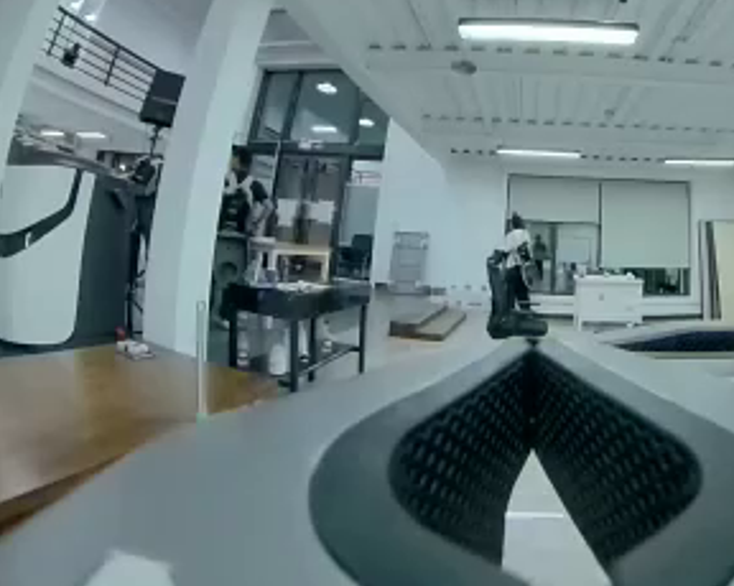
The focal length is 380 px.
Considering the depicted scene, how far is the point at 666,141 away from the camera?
328.3 centimetres

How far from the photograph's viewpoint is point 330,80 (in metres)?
6.941

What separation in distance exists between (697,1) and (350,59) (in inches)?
107.09

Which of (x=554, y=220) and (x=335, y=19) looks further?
(x=554, y=220)

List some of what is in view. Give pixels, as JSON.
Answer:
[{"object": "wooden table", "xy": [16, 436]}]

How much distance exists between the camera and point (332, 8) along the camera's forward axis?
2.380m

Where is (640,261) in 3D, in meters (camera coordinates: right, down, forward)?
(3.637, -0.210, 4.398)

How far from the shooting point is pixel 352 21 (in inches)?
103.72

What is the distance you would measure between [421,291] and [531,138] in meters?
2.934

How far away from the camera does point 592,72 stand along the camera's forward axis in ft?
7.666

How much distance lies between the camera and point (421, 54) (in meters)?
2.899

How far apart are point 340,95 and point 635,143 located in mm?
5528

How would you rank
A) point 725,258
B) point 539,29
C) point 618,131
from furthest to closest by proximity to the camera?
point 725,258
point 618,131
point 539,29

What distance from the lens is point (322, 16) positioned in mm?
2304

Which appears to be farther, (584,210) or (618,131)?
(584,210)

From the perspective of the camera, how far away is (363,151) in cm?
638.7

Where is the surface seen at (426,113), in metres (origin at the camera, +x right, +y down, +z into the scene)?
(0.634, -2.175, 4.391)

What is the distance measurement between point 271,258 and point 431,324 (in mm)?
2535
